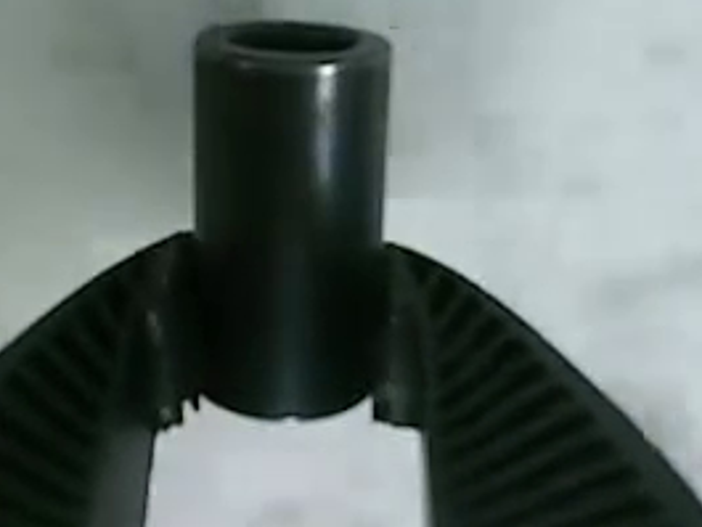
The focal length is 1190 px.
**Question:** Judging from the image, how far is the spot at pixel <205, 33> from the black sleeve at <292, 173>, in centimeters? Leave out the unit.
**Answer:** 1.8

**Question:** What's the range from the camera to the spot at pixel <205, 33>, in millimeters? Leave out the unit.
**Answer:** 116

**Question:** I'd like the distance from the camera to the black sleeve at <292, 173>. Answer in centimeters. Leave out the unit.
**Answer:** 11.0

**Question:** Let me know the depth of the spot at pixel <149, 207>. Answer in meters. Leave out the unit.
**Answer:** 0.129

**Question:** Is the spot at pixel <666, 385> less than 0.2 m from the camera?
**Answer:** yes

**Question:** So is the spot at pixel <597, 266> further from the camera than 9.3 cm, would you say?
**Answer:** yes

